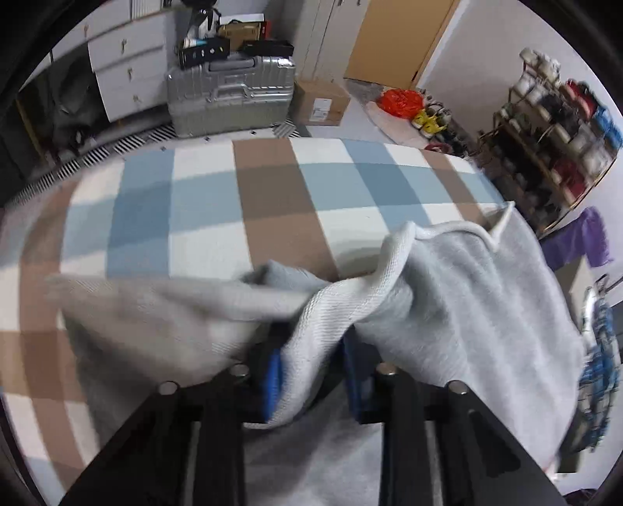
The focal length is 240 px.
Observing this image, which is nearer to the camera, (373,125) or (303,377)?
(303,377)

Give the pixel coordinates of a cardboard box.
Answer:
[321, 103]

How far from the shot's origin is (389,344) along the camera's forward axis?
113mm

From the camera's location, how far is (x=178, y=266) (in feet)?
0.449

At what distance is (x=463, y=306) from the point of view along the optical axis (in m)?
0.138

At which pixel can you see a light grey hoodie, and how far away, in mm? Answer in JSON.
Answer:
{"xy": [467, 296], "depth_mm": 144}

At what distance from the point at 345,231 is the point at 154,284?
134 millimetres

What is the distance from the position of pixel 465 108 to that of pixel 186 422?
2046mm

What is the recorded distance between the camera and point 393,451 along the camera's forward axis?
0.144 ft

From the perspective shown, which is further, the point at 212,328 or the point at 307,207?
the point at 307,207

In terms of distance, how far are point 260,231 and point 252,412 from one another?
4.66 inches

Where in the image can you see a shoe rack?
(545, 144)

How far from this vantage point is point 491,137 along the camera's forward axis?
934 mm

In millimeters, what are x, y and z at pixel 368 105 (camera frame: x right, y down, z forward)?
(345, -936, 1158)

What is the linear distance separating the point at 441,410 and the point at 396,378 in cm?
2.1

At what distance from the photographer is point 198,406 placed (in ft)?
0.210

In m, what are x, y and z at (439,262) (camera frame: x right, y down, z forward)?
(0.094, -0.001, 0.155)

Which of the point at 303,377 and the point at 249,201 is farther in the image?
the point at 249,201

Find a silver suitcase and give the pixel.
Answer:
(230, 97)

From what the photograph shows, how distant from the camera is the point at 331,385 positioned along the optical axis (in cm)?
10.2

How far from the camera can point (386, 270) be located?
0.121 metres

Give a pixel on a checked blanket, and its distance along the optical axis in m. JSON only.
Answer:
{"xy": [218, 202], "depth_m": 0.163}
